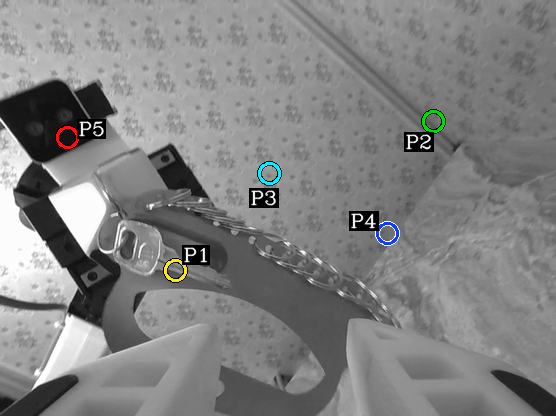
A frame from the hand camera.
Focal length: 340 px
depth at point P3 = 78.6 cm
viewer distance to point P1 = 14.4 cm
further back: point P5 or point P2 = point P2
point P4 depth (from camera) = 87.1 cm
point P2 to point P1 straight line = 82.3 cm
